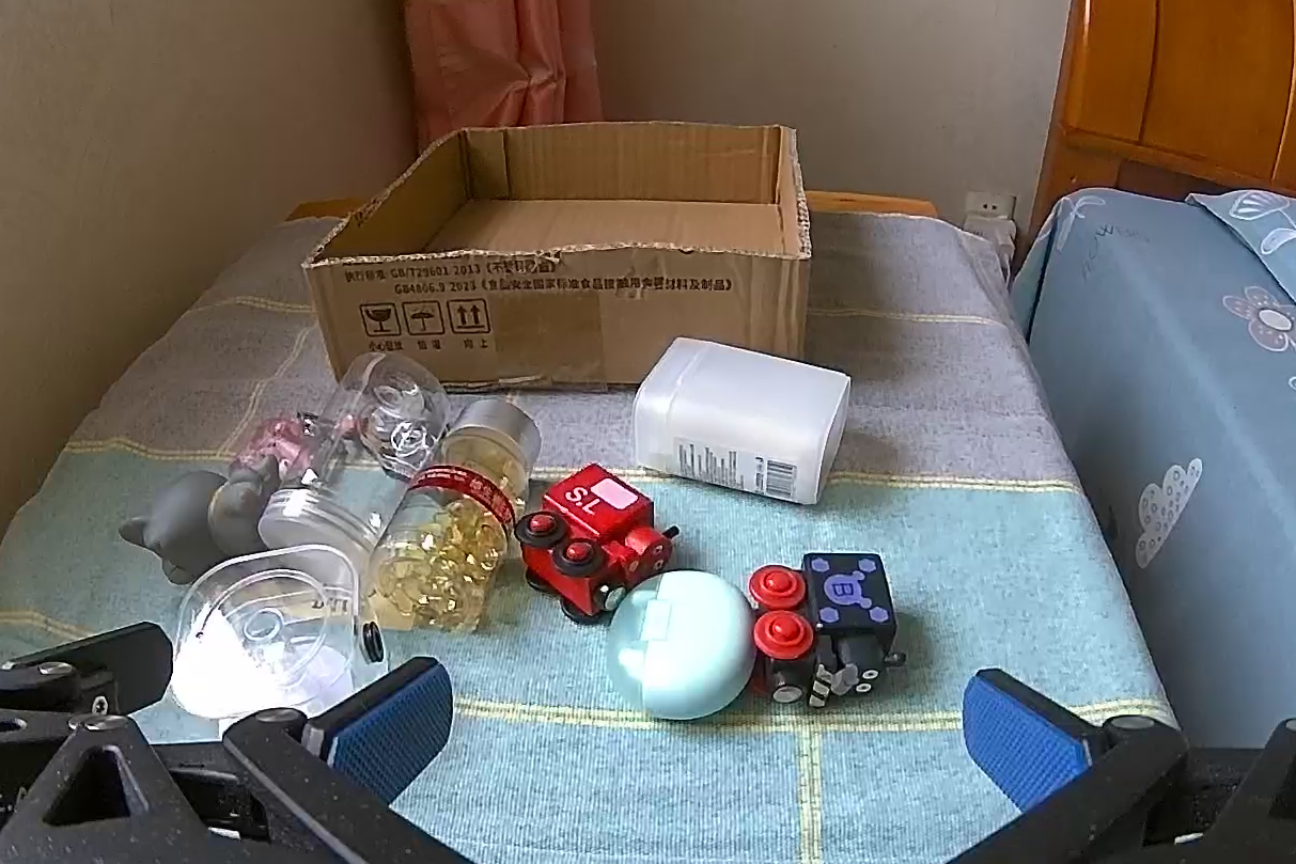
Prompt: What's the range from the camera to the wooden headboard? Report lengths in m.
Response: The depth is 0.81 meters.

Prompt: How far is the wooden headboard located at (1274,26) located from the white plastic box located at (746,421)? Report lengths in m.
Response: About 1.17 meters apart.

Prompt: Let's figure out how wide the white plastic box located at (746,421) is. Report lengths in m.
Response: Probably around 0.09 meters.

